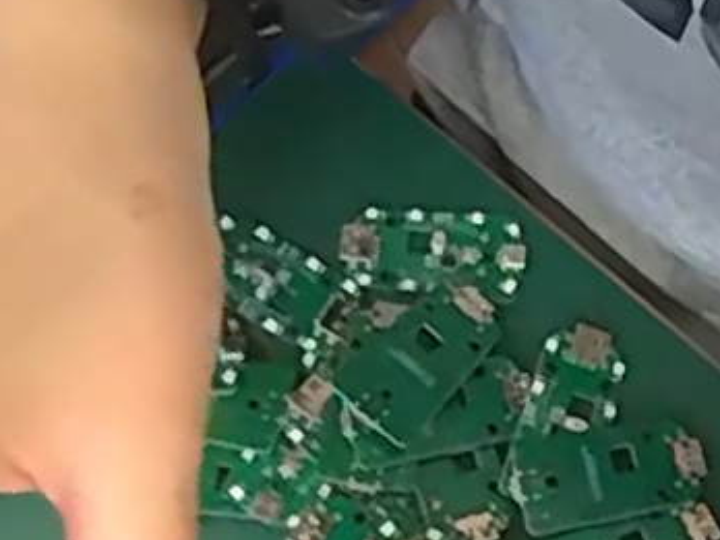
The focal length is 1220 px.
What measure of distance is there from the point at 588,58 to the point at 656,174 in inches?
2.42

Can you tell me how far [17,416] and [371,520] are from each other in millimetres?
216

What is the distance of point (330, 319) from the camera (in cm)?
42.6

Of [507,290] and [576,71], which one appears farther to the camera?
[507,290]

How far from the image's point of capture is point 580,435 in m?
0.402

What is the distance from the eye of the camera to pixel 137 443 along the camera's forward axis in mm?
206

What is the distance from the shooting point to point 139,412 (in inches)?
8.10

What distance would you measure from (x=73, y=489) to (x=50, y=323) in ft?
0.093

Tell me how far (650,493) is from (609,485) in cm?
1.4

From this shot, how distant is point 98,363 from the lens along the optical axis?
202 mm

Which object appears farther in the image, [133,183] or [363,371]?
[363,371]

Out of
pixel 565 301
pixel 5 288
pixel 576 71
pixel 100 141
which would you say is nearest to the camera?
pixel 5 288

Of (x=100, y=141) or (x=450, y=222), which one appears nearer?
(x=100, y=141)

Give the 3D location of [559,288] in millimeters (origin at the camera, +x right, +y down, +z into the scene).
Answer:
(71, 7, 426)

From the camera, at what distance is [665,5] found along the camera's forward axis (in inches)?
11.86

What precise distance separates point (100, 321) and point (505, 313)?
240 mm

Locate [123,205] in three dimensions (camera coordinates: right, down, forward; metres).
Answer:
(-0.039, -0.011, 0.211)

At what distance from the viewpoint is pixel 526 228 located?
0.434 meters

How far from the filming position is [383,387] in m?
0.398

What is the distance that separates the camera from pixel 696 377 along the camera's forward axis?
41.3 centimetres

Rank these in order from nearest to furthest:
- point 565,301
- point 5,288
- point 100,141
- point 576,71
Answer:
point 5,288 → point 100,141 → point 576,71 → point 565,301

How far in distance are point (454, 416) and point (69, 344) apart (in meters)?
0.222

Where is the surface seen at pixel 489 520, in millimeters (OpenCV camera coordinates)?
(42, 82, 396)
